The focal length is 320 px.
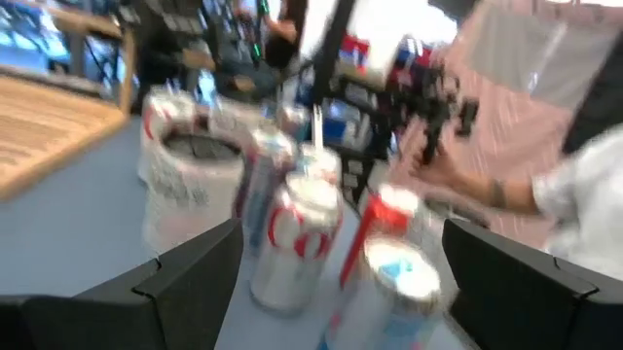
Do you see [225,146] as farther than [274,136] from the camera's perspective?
No

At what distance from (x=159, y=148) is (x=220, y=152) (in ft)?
0.114

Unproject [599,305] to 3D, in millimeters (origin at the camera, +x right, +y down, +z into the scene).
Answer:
(50, 22, 54)

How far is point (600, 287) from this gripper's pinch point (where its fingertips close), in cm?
6.7

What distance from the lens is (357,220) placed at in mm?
511

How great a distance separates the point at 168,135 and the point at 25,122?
1.171 feet

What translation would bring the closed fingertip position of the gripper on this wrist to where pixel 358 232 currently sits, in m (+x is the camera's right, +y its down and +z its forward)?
(0.037, 0.039, 0.223)

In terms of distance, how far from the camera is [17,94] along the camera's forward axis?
1.524ft

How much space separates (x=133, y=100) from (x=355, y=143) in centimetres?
55.4

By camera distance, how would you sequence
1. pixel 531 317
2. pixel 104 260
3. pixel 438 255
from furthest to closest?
1. pixel 104 260
2. pixel 438 255
3. pixel 531 317

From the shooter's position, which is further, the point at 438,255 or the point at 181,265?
the point at 438,255

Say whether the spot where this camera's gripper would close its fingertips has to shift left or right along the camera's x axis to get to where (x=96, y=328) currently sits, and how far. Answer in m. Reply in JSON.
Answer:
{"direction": "left", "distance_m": 0.041}

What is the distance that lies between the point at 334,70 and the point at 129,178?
461mm

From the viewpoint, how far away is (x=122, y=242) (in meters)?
0.294

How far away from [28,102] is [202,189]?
0.455 metres

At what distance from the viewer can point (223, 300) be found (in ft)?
0.292

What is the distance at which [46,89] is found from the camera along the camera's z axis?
0.508m

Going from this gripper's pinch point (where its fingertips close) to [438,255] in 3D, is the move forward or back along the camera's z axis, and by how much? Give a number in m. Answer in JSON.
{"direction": "forward", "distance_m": 0.120}

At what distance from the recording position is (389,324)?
0.562 ft

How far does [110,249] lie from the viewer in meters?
0.282

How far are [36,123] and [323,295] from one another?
0.430m

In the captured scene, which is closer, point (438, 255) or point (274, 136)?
point (438, 255)

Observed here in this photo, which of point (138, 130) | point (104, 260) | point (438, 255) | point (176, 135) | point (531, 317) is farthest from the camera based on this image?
point (138, 130)

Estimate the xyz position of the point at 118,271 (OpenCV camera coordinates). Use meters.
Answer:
(-0.165, 0.079, 0.263)

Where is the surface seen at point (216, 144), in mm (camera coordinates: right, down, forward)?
(-63, -22, 204)

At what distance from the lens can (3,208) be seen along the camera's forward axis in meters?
0.281

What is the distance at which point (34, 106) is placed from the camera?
450 mm
